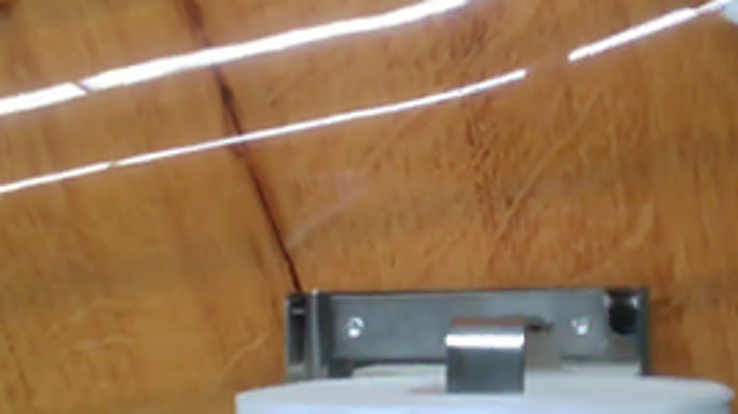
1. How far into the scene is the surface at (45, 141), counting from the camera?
373 millimeters
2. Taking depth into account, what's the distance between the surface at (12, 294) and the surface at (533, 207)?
152 millimeters
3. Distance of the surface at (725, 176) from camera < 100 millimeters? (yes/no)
no
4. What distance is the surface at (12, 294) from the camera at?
370 millimeters
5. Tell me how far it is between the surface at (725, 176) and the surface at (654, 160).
21 millimeters
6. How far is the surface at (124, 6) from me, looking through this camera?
374 millimeters
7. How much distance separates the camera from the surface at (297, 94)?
365 millimeters
